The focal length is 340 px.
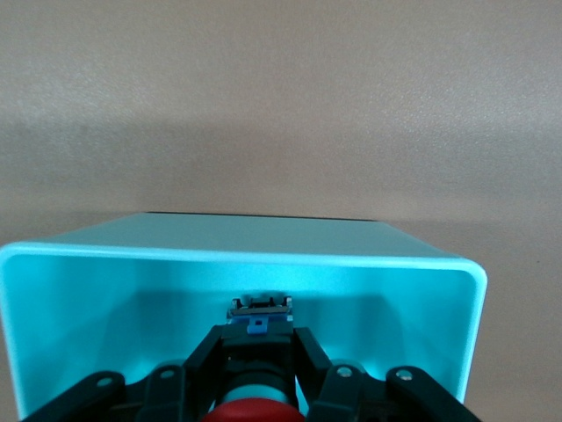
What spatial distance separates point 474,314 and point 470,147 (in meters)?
0.090

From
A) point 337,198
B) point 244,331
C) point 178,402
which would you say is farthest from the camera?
point 337,198

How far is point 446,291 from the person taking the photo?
0.375ft

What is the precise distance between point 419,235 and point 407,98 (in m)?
0.066

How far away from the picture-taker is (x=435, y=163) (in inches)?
6.34

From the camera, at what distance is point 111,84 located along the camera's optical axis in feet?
0.505

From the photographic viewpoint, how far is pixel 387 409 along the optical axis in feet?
0.324

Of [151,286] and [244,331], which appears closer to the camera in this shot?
[244,331]

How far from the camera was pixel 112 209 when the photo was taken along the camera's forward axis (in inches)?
6.60

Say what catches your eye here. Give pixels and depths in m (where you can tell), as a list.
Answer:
- red cap (255, 411)
- cyan box wall (104, 298): 0.147 m

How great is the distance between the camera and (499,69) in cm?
15.1

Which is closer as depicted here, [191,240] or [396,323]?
[191,240]

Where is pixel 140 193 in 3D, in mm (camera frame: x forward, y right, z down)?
(166, -70, -10)

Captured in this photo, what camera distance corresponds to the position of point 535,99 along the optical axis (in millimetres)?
154

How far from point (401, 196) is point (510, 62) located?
0.246ft

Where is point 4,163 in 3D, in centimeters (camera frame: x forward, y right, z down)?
(16.3, -13.4, -2.4)

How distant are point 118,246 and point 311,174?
0.301ft

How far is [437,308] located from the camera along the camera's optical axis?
0.120 m
